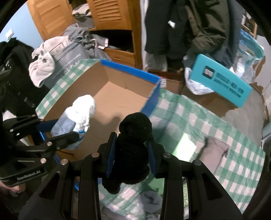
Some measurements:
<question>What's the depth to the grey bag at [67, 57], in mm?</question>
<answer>478mm.</answer>
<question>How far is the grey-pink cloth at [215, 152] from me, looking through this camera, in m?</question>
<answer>Maybe 0.188m.</answer>
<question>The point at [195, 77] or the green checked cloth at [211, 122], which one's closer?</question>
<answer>That's the green checked cloth at [211, 122].</answer>
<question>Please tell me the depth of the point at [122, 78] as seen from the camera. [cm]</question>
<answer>Roughly 33.7cm.</answer>
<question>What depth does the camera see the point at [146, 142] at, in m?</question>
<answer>Approximately 0.105m.</answer>
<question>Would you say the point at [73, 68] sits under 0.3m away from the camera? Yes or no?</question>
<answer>no</answer>
